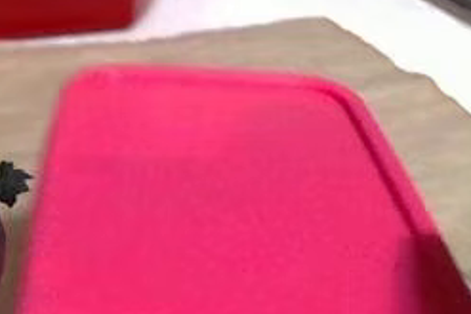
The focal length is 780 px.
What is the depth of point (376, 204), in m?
0.125
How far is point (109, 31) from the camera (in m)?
0.338
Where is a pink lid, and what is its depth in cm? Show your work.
Pixel: (231, 271)
Edges: (23, 278), (460, 278)
Apparent size = 460 − 23 = 437 px
True size ≈ 6.1 cm
Depth = focal length × true size ÷ apparent size = 780 × 6.1 ÷ 437 = 10.9 cm
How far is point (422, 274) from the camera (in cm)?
11.0
